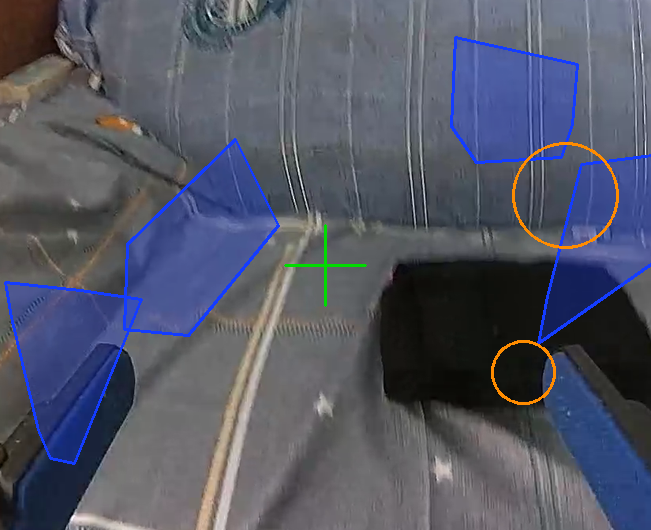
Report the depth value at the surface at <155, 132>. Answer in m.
~0.607 m
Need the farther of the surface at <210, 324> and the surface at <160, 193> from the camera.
The surface at <160, 193>
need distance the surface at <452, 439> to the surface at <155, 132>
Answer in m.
~0.524 m
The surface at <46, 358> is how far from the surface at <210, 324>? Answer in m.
~0.148 m
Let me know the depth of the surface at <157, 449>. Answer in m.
~0.306 m
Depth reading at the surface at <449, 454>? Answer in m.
~0.302 m
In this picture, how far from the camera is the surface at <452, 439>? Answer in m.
~0.311 m
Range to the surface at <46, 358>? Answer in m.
~0.340 m
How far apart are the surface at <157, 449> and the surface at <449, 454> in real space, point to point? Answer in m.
~0.197 m
